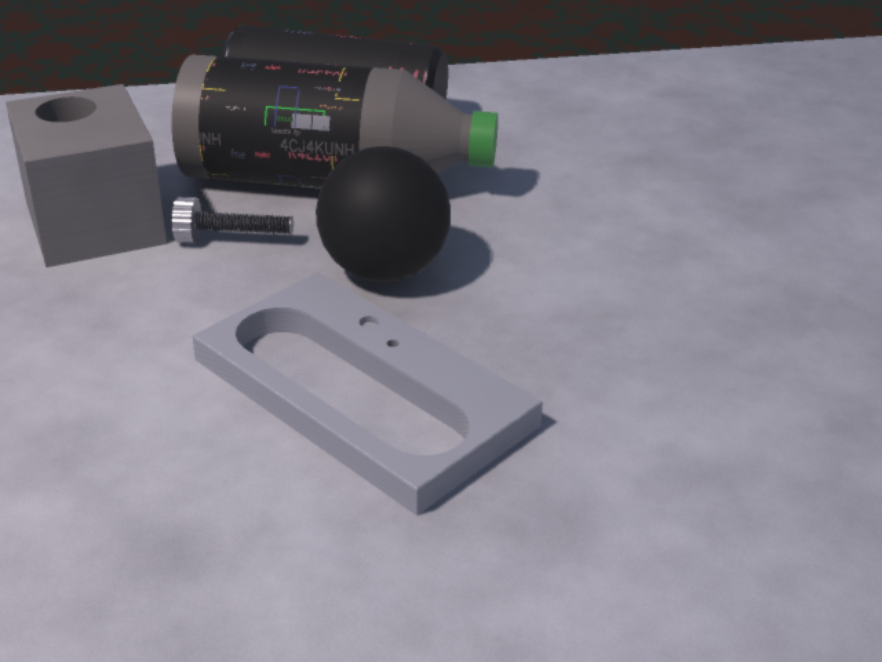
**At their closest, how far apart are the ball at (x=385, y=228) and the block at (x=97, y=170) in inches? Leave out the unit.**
3.3

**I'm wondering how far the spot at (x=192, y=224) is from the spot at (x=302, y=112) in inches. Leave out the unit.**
3.3

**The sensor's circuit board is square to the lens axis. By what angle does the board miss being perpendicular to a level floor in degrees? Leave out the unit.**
36

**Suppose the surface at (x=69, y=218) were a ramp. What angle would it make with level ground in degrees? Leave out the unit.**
90

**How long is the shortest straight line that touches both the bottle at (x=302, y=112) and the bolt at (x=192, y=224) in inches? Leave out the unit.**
1.3

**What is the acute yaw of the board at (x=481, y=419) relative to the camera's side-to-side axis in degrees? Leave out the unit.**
43

